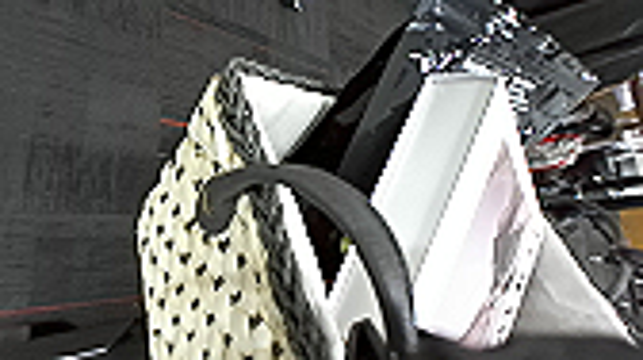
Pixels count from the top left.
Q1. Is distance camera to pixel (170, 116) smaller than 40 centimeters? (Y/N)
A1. N.

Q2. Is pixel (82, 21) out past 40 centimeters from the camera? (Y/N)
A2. Y.

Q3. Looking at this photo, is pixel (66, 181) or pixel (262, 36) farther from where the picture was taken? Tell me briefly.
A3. Probably pixel (262, 36).

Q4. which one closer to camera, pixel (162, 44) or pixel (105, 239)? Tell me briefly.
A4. The closer one is pixel (105, 239).

